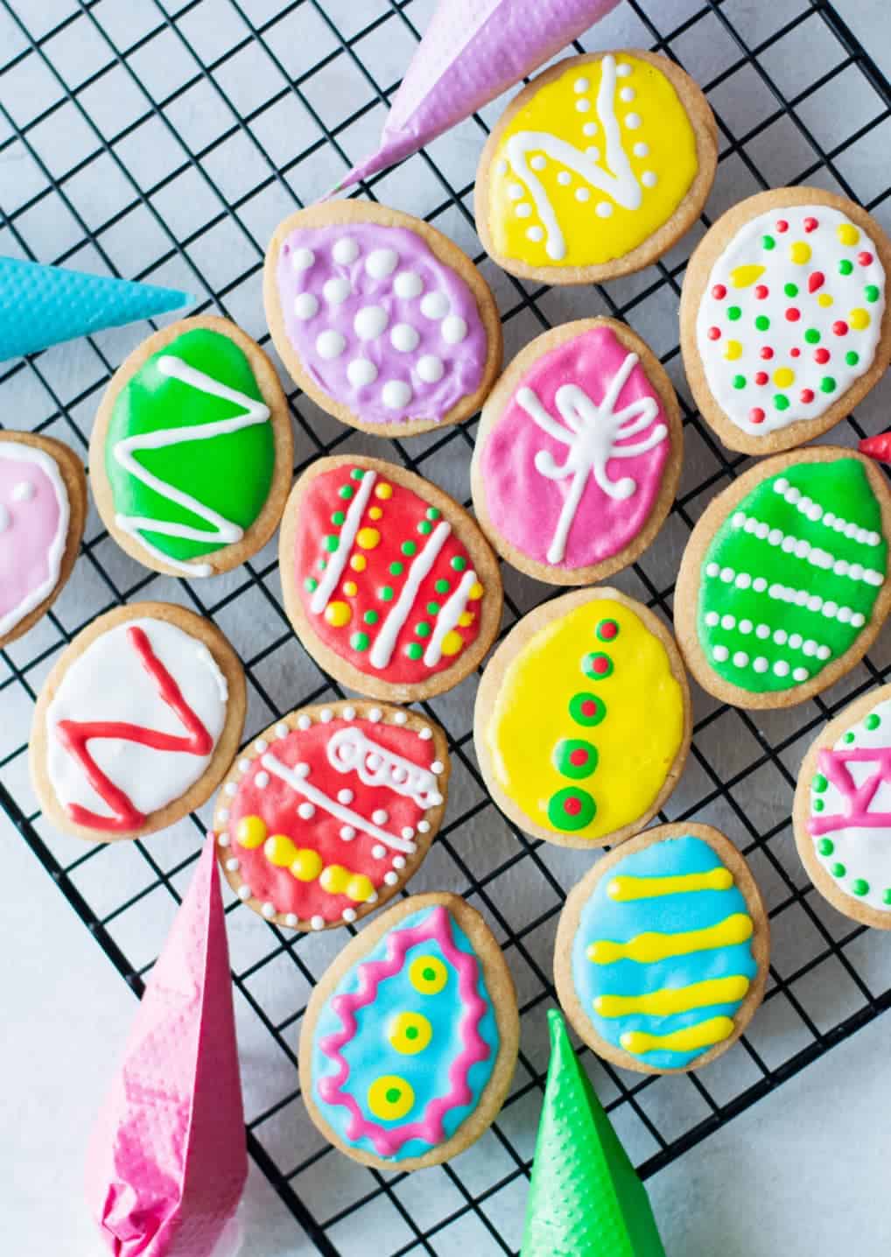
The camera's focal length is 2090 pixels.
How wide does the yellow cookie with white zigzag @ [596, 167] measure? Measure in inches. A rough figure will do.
roughly 2 in

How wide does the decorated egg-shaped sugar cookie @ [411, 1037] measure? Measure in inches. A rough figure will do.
roughly 2 in

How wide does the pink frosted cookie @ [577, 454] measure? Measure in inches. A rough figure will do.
roughly 2 in

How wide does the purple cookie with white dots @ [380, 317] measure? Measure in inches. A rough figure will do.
roughly 2 in

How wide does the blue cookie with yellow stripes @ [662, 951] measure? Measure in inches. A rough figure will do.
roughly 2 in

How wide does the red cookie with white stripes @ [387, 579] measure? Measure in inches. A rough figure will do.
roughly 2 in

